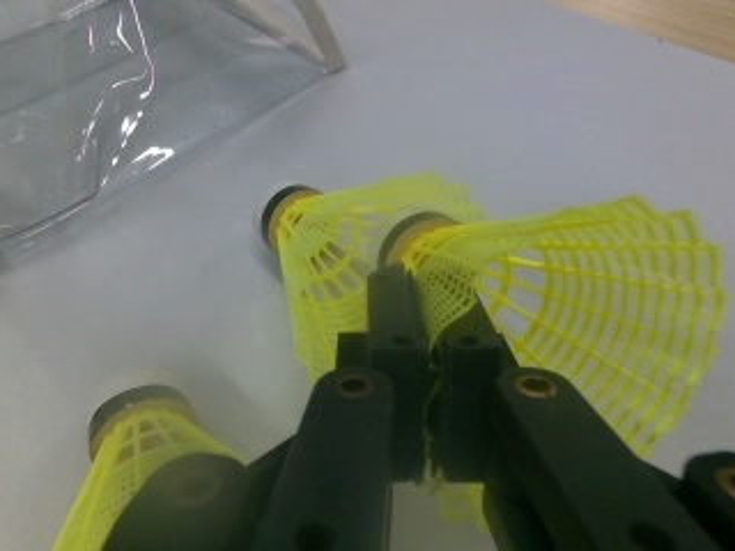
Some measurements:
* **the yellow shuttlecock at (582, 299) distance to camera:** 129mm
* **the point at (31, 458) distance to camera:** 149mm
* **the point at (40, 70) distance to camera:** 290mm
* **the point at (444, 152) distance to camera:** 209mm
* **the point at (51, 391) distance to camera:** 162mm
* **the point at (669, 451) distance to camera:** 119mm
